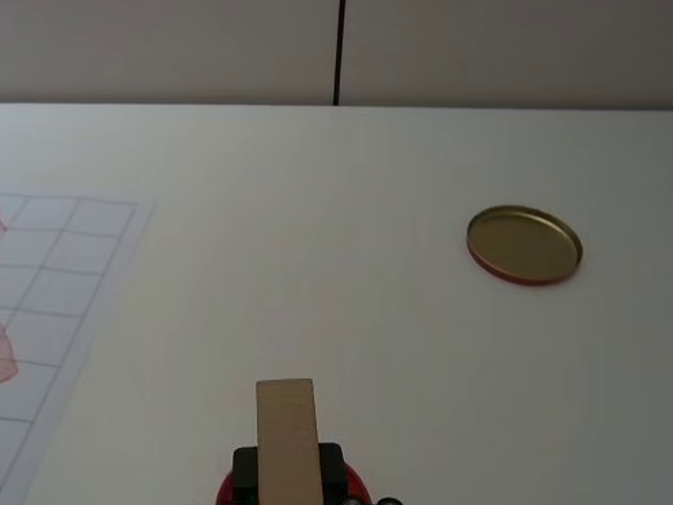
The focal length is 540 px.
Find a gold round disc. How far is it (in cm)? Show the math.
Pixel: (517, 242)
Endpoints: (468, 230), (579, 261)
Span in the image = sqrt((579 - 468)^2 + (261 - 230)^2) = 115 px
Physical span ≈ 6.6 cm
Distance from the camera = focal length * physical span / span in the image = 540 * 6.6 / 115 = 31.0 cm
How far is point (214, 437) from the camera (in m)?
0.251
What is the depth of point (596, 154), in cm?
38.0
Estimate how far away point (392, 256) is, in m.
0.324
